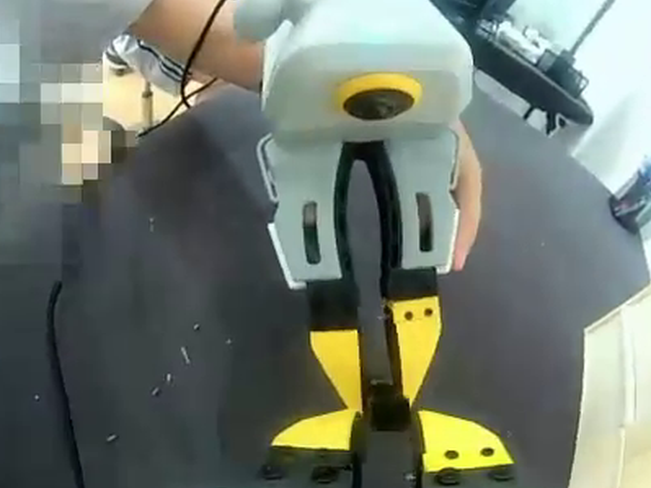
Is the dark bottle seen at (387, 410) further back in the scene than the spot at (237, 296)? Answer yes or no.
no
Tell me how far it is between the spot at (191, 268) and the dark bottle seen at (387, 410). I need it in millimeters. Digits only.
155
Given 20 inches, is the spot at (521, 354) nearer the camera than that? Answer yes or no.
yes
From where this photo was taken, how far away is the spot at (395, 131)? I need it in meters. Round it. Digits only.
0.13
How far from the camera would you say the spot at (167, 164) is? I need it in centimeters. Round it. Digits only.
27
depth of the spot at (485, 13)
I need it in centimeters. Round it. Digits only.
83
